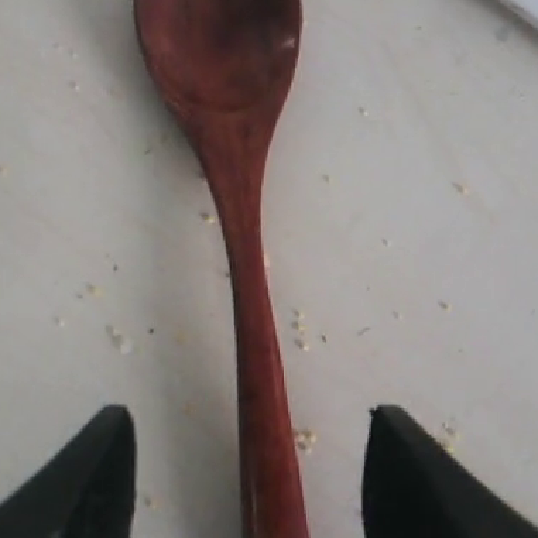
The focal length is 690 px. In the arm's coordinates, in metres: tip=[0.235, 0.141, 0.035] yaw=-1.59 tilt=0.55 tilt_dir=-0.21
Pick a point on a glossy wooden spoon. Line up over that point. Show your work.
Glossy wooden spoon: pixel (219, 23)
Where the gripper would land: (229, 439)
Error right in the picture ~ -0.006 m
Error up in the picture ~ 0.099 m
Picture right, in the arm's axes = (cos(yaw), sin(yaw)) = (cos(-1.59), sin(-1.59)) = (-0.019, -1.000)
Picture up, in the arm's axes = (-sin(yaw), cos(yaw)) = (1.000, -0.019)
Move = error right * picture right + error up * picture up = -0.006 * (-0.019, -1.000) + 0.099 * (1.000, -0.019) = (0.099, 0.004) m
New position = tip + move = (0.235, 0.141) + (0.099, 0.004) = (0.334, 0.145) m
Distance to move = sqrt(0.099**2 + 0.004**2) = 0.099 m
Lined up already (within 0.02 m)? 0.099 >= 0.02, so no
